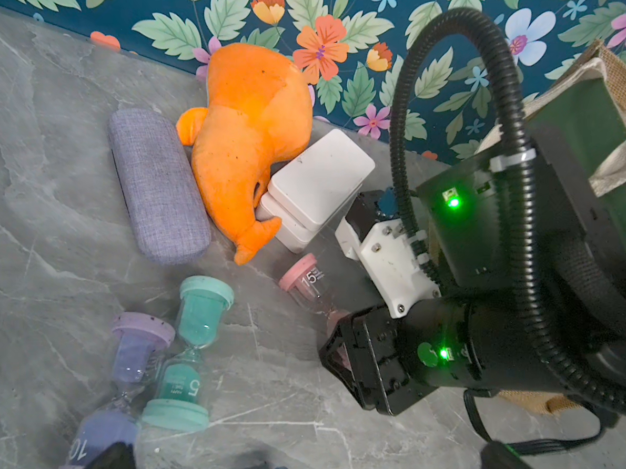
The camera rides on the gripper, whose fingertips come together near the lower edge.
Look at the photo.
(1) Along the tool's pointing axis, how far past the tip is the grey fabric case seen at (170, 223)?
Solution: Approximately 21.0 centimeters.
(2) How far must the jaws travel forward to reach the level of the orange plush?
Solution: Approximately 29.2 centimeters.
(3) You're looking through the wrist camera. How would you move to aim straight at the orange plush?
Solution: 5.9 centimeters to the left, then 3.7 centimeters up.
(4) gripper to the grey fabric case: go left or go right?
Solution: Left.
